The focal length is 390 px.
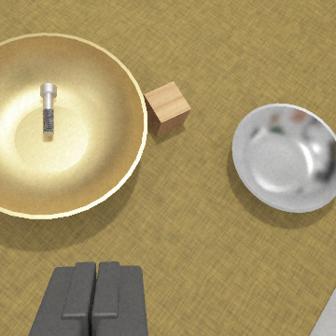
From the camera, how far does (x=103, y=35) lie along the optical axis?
0.396 meters

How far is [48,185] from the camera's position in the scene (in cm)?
33.1

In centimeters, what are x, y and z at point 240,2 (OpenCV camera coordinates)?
(8.0, -18.5, 44.2)

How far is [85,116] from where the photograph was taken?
14.14 inches

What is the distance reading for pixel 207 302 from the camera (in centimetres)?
33.0

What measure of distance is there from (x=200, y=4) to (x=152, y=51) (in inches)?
3.33

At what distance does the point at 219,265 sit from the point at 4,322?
0.607ft

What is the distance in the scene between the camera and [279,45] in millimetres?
431

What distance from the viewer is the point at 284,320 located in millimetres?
338

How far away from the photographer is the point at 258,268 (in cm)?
34.8

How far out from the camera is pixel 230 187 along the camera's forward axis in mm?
367

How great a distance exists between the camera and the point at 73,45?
0.343 meters

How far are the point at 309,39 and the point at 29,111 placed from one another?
1.018 ft

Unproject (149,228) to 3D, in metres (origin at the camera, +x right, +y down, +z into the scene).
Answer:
(-0.016, 0.053, 0.341)

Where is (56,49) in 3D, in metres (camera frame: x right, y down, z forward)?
(-0.103, -0.109, 0.346)
